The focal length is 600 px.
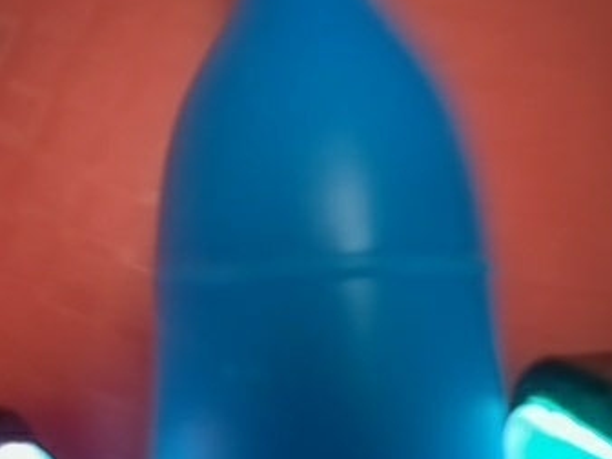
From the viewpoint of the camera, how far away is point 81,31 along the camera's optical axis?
90mm

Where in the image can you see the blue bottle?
(321,337)

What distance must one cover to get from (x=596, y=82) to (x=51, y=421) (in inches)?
3.96

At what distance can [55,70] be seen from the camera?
89mm

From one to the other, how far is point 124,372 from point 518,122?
7.2 cm

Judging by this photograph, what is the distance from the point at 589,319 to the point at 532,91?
3.8cm

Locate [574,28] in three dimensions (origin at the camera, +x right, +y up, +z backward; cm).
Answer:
(4.5, 3.4, -10.0)

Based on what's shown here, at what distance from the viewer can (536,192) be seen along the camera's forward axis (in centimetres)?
9.6

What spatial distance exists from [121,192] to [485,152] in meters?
0.06

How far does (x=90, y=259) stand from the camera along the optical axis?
0.09 meters

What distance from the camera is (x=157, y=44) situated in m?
0.09

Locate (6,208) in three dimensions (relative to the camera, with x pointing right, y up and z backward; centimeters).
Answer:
(-4.4, 0.3, -8.6)

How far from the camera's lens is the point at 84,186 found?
8.8 centimetres

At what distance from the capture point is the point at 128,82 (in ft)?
0.29

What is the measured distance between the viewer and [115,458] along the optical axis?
0.279 feet
